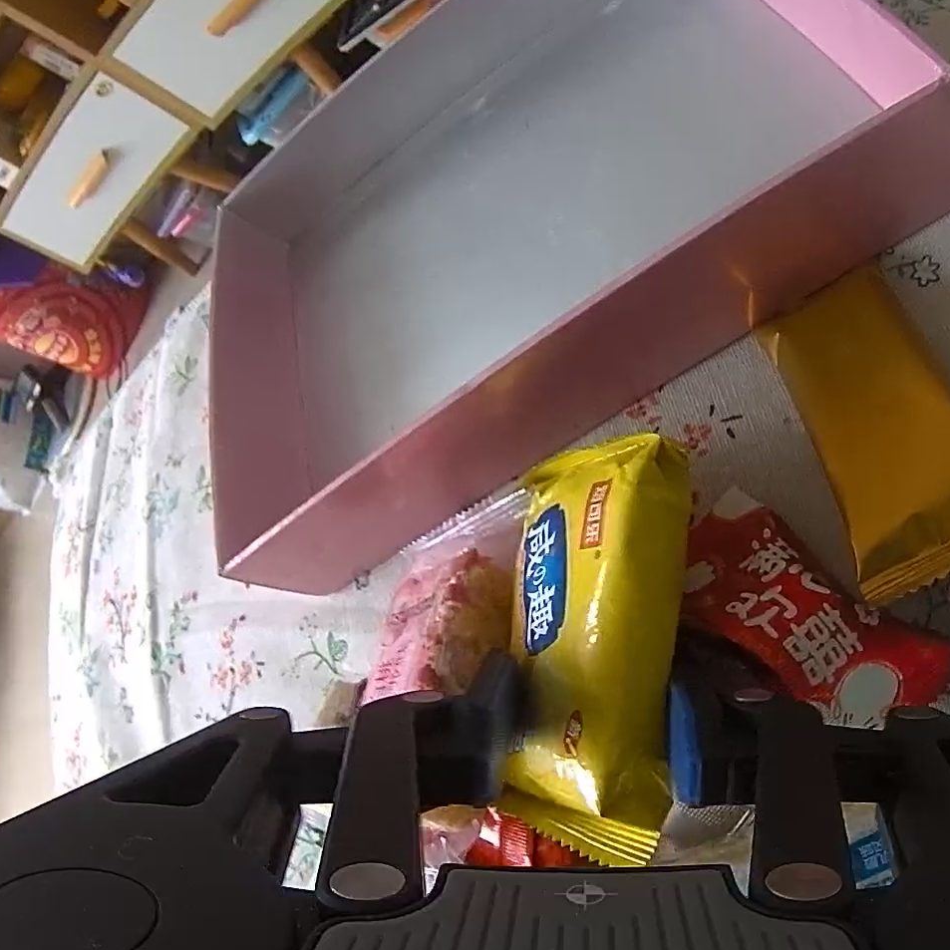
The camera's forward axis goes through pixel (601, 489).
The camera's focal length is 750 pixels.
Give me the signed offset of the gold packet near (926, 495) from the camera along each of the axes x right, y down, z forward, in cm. [6.6, 0.2, 13.4]
